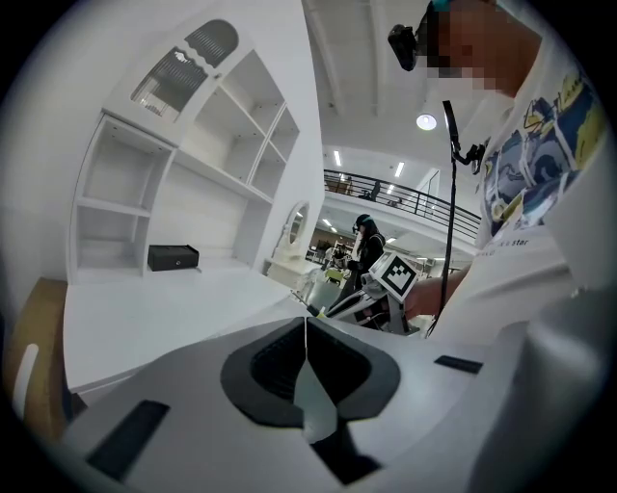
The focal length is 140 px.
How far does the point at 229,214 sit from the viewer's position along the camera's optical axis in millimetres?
909

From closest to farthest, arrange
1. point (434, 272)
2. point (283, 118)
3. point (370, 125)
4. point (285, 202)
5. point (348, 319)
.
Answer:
point (348, 319)
point (283, 118)
point (285, 202)
point (370, 125)
point (434, 272)

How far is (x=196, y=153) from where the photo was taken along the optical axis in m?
0.553

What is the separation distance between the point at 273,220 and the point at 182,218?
845 mm

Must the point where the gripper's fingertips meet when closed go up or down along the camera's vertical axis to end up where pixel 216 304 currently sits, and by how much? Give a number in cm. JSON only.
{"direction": "down", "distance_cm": 15.0}

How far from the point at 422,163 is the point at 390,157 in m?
0.991

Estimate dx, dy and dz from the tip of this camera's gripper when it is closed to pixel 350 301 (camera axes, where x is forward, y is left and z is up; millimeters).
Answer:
(176, -84, -61)

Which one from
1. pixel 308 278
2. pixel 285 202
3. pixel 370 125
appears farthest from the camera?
pixel 370 125

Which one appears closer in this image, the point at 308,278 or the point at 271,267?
the point at 271,267

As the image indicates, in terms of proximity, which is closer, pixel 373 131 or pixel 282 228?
pixel 282 228

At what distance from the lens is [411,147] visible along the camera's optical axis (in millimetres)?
3036

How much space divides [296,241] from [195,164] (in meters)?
1.656

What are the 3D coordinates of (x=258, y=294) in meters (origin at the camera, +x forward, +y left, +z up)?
(0.664, 0.227, -0.226)

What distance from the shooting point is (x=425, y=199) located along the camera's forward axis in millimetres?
3626

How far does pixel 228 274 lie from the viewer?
2.450 feet

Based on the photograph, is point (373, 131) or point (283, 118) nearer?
point (283, 118)

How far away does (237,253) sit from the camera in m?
1.041

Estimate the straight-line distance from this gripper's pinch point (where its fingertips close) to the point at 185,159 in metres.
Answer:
0.717

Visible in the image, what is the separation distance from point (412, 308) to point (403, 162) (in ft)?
16.582

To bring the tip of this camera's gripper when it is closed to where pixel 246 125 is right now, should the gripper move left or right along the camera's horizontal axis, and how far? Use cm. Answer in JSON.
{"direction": "left", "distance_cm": 31.4}

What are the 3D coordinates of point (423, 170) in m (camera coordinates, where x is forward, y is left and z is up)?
(3.460, -3.625, 2.364)

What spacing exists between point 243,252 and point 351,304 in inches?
36.98

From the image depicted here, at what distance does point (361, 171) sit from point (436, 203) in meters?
2.626

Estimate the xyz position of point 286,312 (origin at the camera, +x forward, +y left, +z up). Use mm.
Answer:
(828, 116, -393)

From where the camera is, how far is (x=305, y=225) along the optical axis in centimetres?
212.9

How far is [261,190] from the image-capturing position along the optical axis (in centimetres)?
98.1

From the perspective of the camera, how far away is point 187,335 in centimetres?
26.8
